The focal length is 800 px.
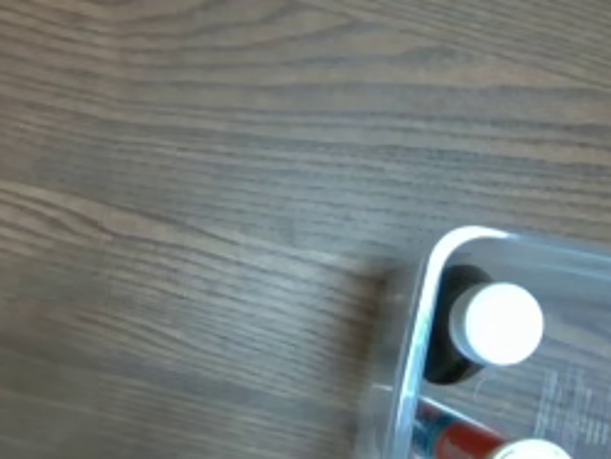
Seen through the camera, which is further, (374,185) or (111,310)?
(374,185)

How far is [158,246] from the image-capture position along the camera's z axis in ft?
1.263

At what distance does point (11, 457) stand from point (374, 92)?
0.252m

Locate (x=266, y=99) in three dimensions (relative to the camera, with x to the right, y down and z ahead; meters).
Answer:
(-0.020, -0.064, 0.402)

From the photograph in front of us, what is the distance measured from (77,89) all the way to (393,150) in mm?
160

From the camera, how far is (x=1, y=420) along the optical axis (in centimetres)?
36.3

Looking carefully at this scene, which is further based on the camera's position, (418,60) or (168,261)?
(418,60)

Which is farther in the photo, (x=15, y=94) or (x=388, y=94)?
(x=388, y=94)

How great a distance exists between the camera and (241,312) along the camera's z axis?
388 millimetres

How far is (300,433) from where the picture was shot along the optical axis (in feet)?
1.268

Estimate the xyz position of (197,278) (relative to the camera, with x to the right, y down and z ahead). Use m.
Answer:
(-0.053, 0.024, 0.386)

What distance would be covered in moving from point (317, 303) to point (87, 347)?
114 millimetres

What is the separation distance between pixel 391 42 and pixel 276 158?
0.085 metres

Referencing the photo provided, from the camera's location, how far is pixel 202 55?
1.310ft

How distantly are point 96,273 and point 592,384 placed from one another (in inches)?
10.11

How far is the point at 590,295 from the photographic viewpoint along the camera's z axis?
42.0 cm

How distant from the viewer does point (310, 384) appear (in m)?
0.390

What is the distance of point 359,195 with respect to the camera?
15.93 inches

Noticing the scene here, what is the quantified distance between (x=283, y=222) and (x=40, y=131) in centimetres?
12.6

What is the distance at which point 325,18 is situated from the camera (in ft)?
1.352

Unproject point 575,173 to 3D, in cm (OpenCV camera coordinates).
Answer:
(14.0, -2.9, 42.5)
